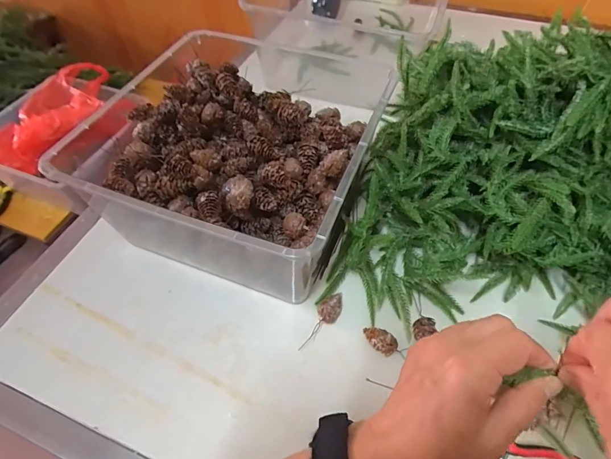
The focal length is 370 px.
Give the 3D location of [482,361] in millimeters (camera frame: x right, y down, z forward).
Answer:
(105, 78, 218)

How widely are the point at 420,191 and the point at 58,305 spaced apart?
17.47 inches

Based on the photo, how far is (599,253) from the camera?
0.380m

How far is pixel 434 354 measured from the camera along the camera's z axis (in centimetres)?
23.0

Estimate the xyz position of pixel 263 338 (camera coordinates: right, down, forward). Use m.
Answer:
(-0.046, 0.118, 0.399)

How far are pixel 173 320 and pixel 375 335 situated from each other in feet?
0.723

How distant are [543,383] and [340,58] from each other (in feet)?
2.091

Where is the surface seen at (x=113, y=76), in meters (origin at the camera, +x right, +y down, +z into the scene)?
(-0.548, -0.438, 1.054)

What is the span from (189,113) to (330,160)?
0.571 ft

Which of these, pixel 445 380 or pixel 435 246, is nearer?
pixel 445 380

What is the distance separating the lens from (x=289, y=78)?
681 mm

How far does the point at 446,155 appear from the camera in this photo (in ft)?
1.364

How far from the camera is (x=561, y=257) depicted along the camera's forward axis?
14.99 inches

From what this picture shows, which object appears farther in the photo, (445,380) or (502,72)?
(502,72)

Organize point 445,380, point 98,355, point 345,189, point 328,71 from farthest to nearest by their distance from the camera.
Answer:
point 328,71 → point 98,355 → point 345,189 → point 445,380

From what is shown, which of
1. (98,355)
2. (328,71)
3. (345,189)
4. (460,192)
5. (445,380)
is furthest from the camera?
(328,71)

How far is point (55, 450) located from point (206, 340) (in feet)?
0.511

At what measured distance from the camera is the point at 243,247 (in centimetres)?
36.4

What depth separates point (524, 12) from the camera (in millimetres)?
790

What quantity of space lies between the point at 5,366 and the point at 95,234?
0.556 feet

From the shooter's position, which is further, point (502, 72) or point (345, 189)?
point (502, 72)

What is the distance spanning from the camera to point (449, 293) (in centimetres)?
42.7

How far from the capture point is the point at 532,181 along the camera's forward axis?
1.301 feet
